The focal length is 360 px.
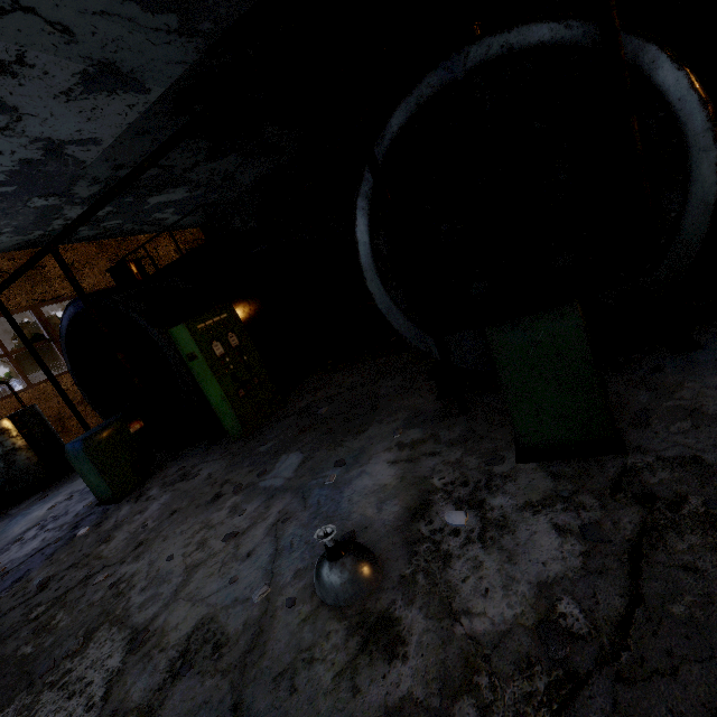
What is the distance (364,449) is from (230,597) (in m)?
2.16

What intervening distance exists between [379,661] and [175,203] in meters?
16.1

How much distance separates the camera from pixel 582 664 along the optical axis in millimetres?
1842

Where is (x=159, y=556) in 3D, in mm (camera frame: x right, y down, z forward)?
(-2431, 2417, 4383)

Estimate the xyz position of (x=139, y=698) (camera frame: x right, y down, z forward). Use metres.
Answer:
(-1.65, 2.56, 2.70)

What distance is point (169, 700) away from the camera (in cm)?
258

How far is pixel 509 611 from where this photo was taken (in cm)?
221

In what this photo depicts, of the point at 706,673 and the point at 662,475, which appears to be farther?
the point at 662,475

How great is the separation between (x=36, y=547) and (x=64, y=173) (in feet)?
27.6

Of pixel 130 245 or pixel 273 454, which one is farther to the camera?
pixel 130 245

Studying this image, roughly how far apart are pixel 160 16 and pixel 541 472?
844 centimetres

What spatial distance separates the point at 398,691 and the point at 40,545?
23.7 ft

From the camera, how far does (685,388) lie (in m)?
3.37

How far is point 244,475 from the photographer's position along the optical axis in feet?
18.0

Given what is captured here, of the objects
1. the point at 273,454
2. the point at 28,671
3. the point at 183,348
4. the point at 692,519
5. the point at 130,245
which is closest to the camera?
the point at 692,519

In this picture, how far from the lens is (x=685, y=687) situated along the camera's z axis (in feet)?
5.33

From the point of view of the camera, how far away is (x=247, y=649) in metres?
2.71

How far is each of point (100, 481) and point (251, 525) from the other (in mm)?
4227

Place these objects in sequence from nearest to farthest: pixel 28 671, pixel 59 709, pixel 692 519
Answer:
pixel 692 519
pixel 59 709
pixel 28 671

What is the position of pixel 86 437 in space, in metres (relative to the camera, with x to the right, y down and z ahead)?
(-4.87, 1.41, 6.42)

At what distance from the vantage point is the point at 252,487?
502cm

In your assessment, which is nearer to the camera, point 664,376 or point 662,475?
point 662,475

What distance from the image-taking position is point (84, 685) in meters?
3.03
